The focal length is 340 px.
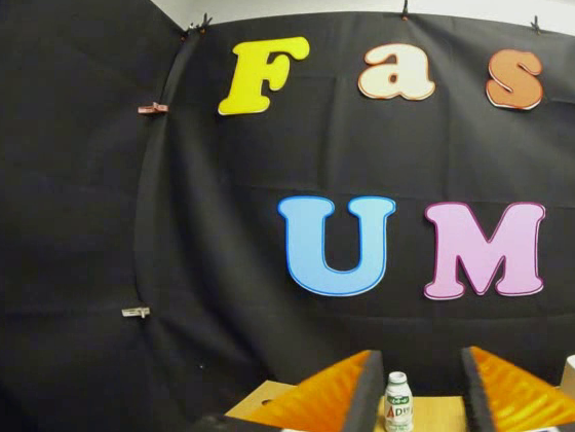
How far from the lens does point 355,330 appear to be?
905 millimetres

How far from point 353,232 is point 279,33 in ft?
2.809

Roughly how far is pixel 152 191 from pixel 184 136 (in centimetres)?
23.2

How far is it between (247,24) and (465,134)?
3.144ft

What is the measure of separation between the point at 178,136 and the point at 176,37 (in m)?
0.486

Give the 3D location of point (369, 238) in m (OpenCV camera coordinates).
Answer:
(0.227, 0.071, 0.902)

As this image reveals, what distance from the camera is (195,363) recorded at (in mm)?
1003

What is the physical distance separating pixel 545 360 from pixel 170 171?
1.394 meters

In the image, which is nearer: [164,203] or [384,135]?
[384,135]

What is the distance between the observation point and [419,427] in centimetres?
58.1

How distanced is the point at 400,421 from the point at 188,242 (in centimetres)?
82.5

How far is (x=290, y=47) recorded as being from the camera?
3.362 ft

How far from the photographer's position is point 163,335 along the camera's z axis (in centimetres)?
101.3

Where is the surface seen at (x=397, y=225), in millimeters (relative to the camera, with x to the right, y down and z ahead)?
(308, 33, 884)

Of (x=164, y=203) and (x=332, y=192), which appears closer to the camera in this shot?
(x=332, y=192)

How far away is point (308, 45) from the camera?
1.012 meters

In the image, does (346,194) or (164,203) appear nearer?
(346,194)

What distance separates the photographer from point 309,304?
94.6 centimetres

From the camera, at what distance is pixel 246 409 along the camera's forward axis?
742 millimetres

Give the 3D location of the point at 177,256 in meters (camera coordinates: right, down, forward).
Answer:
(-0.379, 0.149, 1.055)

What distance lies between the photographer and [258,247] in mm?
987
